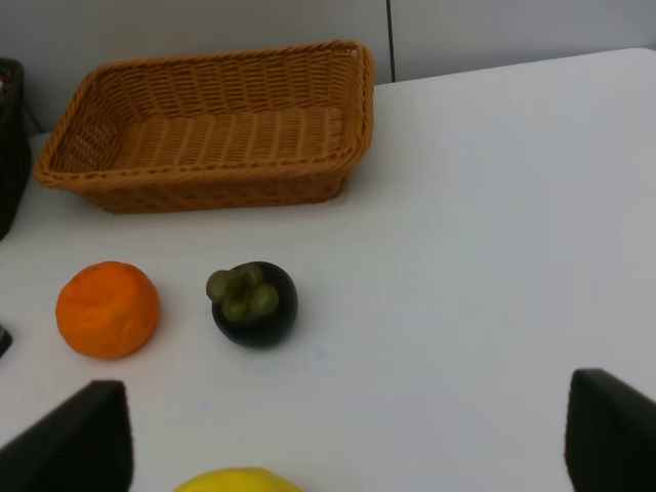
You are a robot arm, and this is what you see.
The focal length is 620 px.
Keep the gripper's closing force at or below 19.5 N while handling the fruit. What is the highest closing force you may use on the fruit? I may use a closing force of up to 19.5 N.
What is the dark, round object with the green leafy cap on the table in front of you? A mangosteen
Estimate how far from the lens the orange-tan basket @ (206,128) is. Around 667 mm
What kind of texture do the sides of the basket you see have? A woven wicker texture
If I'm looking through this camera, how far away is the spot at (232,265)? Around 518 mm
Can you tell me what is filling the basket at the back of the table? Nothing, the basket is empty.
